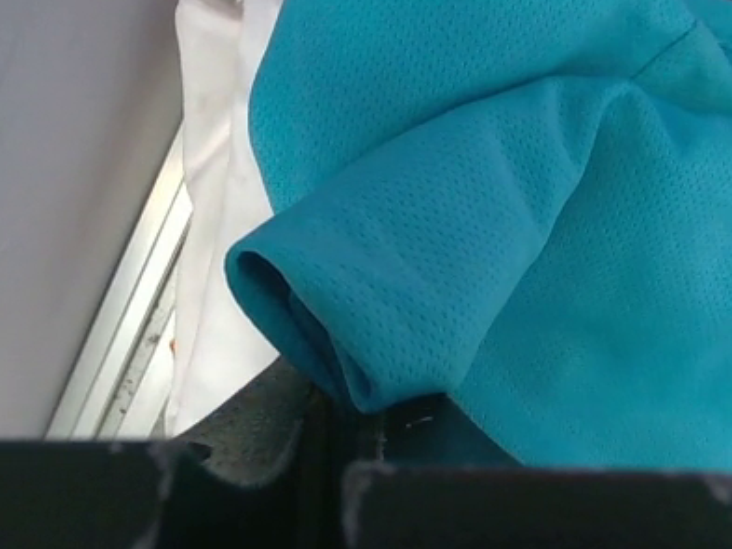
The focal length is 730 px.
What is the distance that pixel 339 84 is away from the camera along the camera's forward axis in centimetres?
12.5

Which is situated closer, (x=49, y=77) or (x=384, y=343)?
(x=384, y=343)

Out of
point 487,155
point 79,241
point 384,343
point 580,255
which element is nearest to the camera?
point 384,343

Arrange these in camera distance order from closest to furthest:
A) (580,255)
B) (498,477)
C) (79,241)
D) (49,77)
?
(498,477) → (580,255) → (49,77) → (79,241)

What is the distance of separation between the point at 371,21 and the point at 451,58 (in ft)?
0.051

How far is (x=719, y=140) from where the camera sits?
0.471 feet

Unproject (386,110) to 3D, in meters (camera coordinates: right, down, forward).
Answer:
(0.004, -0.029, 0.126)

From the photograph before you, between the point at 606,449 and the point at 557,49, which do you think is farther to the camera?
the point at 606,449

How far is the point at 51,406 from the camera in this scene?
1.148ft

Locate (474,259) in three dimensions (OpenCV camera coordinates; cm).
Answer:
(1.5, -0.2, 10.4)

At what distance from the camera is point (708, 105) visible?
0.502ft

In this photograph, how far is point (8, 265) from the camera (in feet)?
0.784

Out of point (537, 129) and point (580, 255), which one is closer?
point (537, 129)

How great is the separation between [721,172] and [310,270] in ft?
0.316

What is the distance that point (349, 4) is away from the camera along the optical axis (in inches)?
4.85

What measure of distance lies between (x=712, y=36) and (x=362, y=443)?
0.122m

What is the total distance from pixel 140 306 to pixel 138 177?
5.9 centimetres

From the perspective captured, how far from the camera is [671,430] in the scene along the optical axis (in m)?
0.165

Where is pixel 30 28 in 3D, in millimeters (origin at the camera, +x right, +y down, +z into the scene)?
(-85, -62, 183)

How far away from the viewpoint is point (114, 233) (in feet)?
1.011

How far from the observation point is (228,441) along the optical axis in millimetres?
81

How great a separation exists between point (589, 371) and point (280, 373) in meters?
0.079
